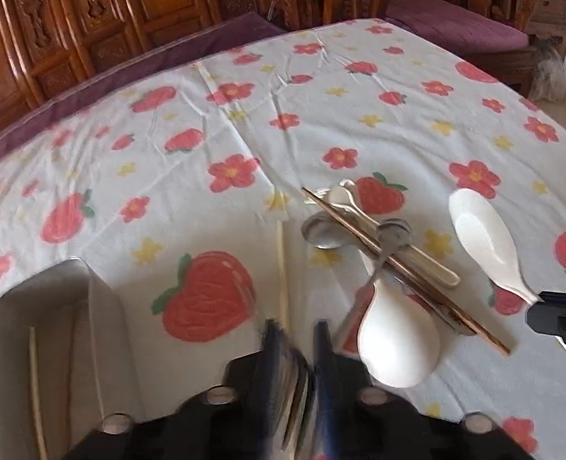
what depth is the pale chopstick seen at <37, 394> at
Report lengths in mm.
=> Roughly 209 millimeters
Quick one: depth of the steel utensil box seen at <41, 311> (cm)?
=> Roughly 25.0 centimeters
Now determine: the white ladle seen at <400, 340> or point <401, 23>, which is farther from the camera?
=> Point <401, 23>
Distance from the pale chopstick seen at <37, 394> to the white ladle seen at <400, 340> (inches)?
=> Roughly 11.5 inches
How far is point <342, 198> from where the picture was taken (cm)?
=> Roughly 29.2 centimeters
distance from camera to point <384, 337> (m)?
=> Roughly 0.196 meters
